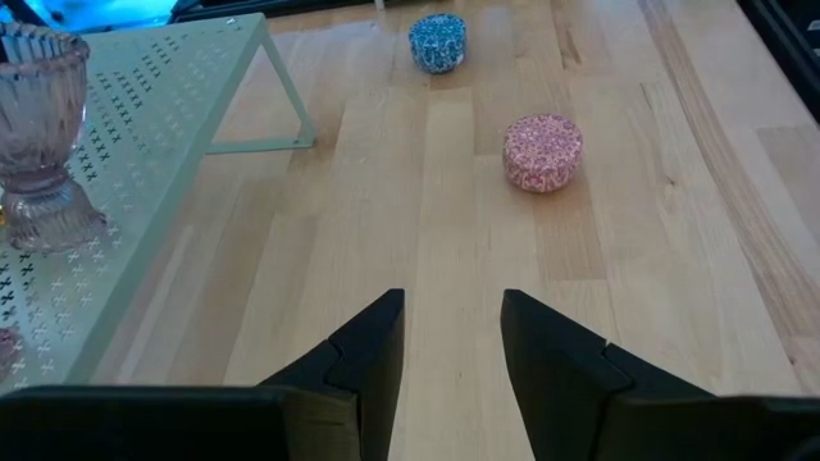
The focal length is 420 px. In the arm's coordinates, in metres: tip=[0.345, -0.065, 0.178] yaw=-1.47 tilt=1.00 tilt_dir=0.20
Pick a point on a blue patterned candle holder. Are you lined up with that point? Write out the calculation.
Blue patterned candle holder: at (440, 31)
Where the gripper would land if lowered straight down: (476, 442)
Gap right in the picture ≈ -0.003 m
Gap up in the picture ≈ 0.395 m
Picture right, in the arm's axes = (cos(yaw), sin(yaw)) = (cos(-1.47), sin(-1.47)) = (0.101, -0.995)
Picture up, in the arm's axes = (-sin(yaw), cos(yaw)) = (0.995, 0.101)
Move = gap right · picture right + gap up · picture up = -0.003 · (0.101, -0.995) + 0.395 · (0.995, 0.101) = (0.393, 0.043) m
Target = tip + move = (0.345, -0.065) + (0.393, 0.043) = (0.738, -0.022) m
Distance to move = √(0.393² + 0.043²) = 0.395 m
Lined up (within 0.02 m)? 0.395 ≥ 0.02, so no
